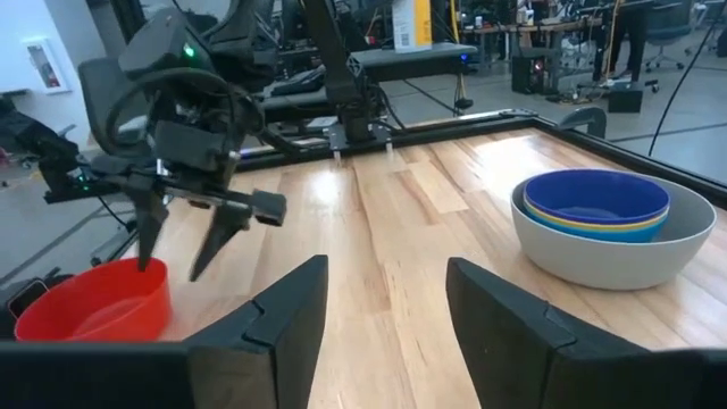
Operator: If you read the photo like a line of English text, does the red bowl at (109, 305) come after or before the middle?
Options: before | after
Robot: before
Operator: If the image were rotated a full 360 degrees, which side would the red bowl at (109, 305) be on, right or left?
Options: right | left
Robot: left
Operator: Sliding the camera sideways to centre the grey outer bowl at (602, 265), which way should it move, left or right?
Options: right | left
Robot: right
